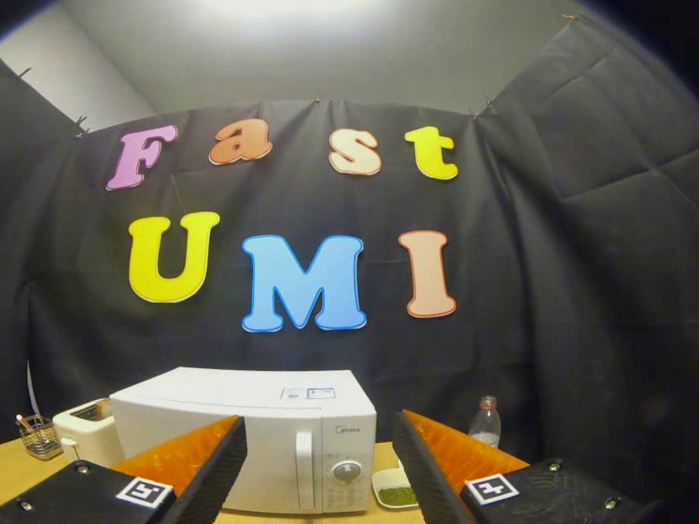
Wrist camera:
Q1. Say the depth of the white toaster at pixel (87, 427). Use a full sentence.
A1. The estimated depth of the white toaster at pixel (87, 427) from the camera is 299 mm.

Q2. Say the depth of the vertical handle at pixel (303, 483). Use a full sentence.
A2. The estimated depth of the vertical handle at pixel (303, 483) from the camera is 314 mm.

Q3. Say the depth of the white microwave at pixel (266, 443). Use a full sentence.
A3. The estimated depth of the white microwave at pixel (266, 443) from the camera is 326 mm.

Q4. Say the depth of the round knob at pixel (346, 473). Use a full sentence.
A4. The estimated depth of the round knob at pixel (346, 473) from the camera is 325 mm.

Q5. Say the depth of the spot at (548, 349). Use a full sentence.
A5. The estimated depth of the spot at (548, 349) from the camera is 676 mm.

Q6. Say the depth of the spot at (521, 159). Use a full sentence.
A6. The estimated depth of the spot at (521, 159) from the camera is 869 mm.

